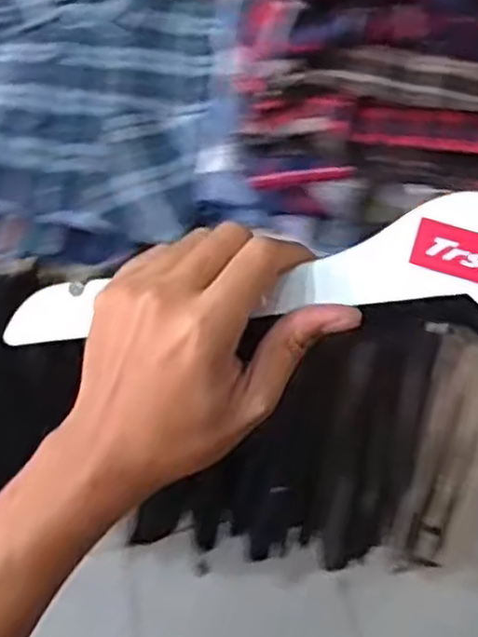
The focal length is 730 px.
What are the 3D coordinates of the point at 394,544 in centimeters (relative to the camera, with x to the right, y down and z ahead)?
(22.6, 31.7, 110.6)

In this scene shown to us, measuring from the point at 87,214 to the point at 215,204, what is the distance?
10.5 cm

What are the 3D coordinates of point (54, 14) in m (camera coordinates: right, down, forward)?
(-0.191, -0.312, 0.721)

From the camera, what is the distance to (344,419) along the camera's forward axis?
2.980ft

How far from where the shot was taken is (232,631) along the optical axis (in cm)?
148.8

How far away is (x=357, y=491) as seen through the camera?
0.990m

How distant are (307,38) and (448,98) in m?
0.102

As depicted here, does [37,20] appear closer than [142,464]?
No

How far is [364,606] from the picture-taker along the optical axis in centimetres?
148.4

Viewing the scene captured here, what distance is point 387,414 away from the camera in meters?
0.883

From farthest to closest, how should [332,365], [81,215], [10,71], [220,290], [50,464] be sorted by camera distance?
[332,365] → [10,71] → [81,215] → [50,464] → [220,290]

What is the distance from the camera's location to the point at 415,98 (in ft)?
1.478

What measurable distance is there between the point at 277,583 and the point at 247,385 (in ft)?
4.145

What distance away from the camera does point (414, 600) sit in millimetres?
1459

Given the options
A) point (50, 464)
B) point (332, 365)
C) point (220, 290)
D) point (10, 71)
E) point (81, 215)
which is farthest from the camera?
point (332, 365)

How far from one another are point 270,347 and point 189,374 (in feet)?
0.138

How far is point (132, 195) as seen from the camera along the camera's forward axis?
0.602 m

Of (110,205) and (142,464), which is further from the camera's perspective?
(110,205)

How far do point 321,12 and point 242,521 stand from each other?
839 millimetres

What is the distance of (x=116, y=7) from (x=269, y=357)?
0.533 metres

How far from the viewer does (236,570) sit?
151.2 centimetres

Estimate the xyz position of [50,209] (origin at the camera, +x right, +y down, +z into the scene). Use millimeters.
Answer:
(-154, -91, 603)

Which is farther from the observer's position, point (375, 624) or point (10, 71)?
point (375, 624)
